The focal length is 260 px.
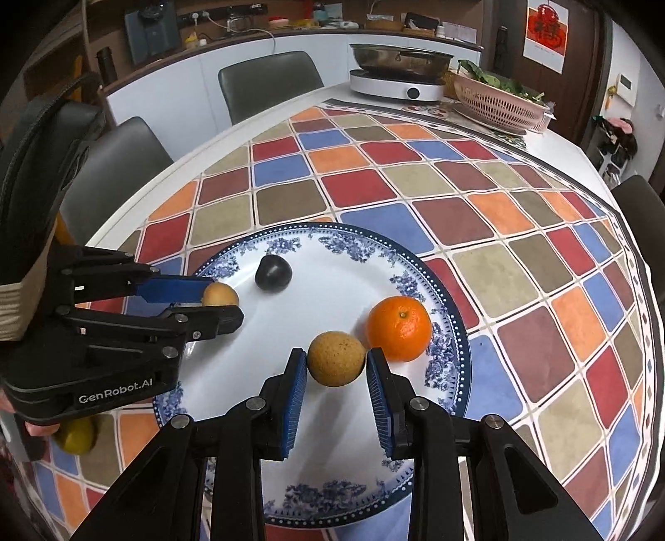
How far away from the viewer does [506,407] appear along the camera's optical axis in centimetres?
13.0

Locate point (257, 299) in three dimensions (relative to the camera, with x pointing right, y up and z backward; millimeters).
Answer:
(-58, -9, -183)

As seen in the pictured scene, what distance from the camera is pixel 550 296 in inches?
6.91

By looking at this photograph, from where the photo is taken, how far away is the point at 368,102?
0.474 meters

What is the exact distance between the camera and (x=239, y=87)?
0.524 metres

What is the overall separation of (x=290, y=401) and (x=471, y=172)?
1.132 ft

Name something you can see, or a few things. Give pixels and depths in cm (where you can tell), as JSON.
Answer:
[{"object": "yellow-green fruit", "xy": [77, 433]}, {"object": "orange", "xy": [400, 328], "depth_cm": 13.5}, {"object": "plum", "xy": [272, 273], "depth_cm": 17.5}]

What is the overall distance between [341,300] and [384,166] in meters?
0.200

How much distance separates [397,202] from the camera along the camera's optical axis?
0.246m

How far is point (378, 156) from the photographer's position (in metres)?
0.305

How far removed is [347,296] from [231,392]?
10.3 cm

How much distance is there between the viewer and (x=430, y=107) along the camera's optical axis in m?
0.463

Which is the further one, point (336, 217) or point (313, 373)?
point (336, 217)

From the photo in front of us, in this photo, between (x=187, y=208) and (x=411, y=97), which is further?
(x=411, y=97)

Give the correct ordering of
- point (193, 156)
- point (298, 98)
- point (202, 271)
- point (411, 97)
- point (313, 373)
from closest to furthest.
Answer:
point (313, 373)
point (202, 271)
point (193, 156)
point (411, 97)
point (298, 98)

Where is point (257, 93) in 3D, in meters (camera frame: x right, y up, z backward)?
(-0.233, 0.566, -0.566)

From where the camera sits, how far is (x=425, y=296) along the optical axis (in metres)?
0.169

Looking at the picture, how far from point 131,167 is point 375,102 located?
2.223 ft
